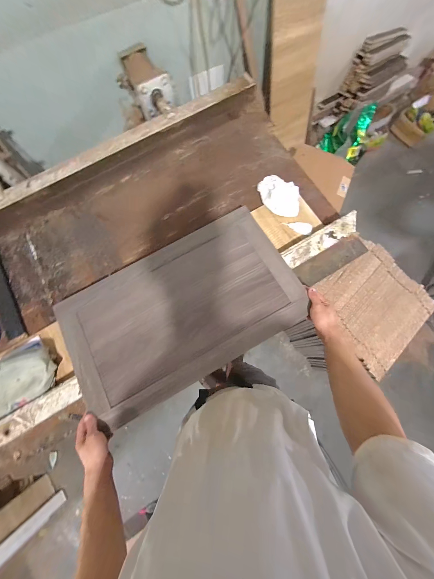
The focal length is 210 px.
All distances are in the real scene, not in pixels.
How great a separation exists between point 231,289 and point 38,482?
1536 mm

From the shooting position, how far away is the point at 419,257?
1679 mm

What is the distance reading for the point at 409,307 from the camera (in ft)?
2.602

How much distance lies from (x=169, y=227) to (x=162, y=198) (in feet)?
0.521

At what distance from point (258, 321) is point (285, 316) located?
0.076 meters

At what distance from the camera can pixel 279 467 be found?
0.246 metres

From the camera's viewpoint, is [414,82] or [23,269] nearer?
[23,269]

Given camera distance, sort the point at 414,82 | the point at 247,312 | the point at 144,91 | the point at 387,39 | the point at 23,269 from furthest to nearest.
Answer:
the point at 414,82, the point at 387,39, the point at 144,91, the point at 23,269, the point at 247,312

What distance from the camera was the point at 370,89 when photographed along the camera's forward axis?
1.318m

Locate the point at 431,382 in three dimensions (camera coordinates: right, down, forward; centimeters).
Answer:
(144.0, 62.4, 139.7)

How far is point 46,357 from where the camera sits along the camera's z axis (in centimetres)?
56.1

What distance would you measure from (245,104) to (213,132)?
0.166 m

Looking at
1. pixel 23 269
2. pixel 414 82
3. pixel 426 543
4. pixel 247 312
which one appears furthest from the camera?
pixel 414 82

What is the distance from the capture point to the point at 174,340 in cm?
55.7

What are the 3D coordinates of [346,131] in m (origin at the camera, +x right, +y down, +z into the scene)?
(0.814, -0.995, 1.309)

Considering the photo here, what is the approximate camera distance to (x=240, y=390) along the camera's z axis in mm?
517

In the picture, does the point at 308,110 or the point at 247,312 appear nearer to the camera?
the point at 247,312

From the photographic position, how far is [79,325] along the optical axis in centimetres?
57.5

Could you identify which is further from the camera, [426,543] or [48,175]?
[48,175]

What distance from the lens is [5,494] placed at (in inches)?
42.21

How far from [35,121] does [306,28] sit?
1250mm

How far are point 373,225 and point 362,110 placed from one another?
107.8 centimetres

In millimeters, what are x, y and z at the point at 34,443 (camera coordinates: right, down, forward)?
(-492, 414, 560)
